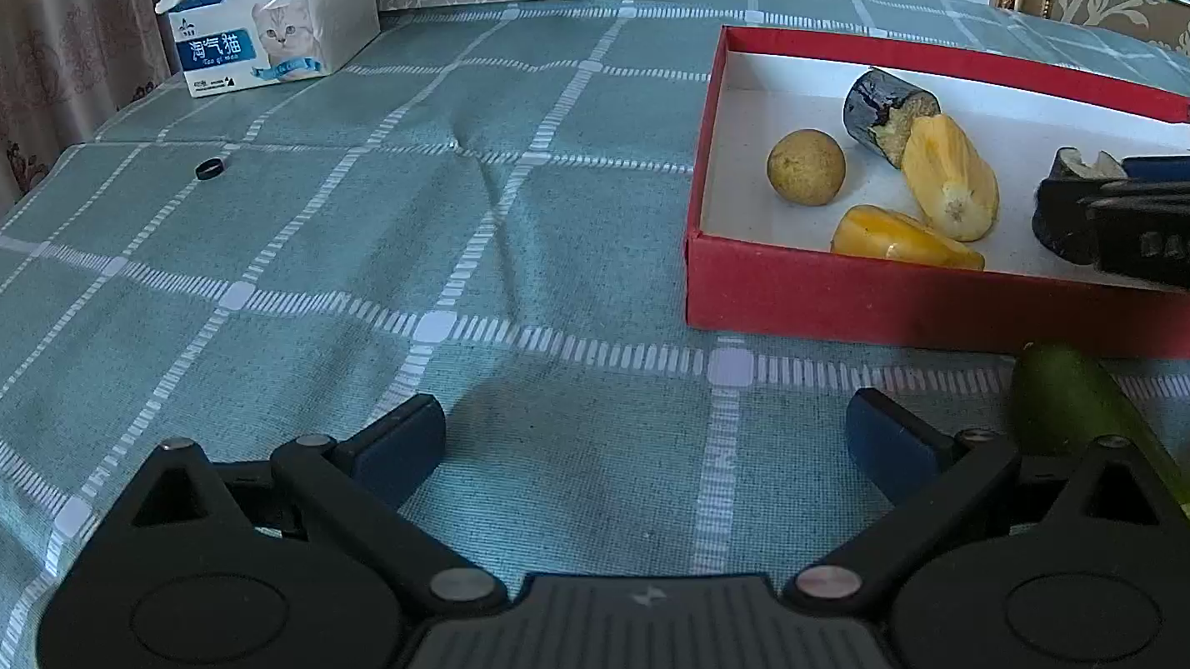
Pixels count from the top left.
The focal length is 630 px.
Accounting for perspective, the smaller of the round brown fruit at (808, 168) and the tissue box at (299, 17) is the round brown fruit.
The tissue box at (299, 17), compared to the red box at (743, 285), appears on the left side in the image.
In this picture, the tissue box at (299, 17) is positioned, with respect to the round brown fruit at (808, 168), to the left.
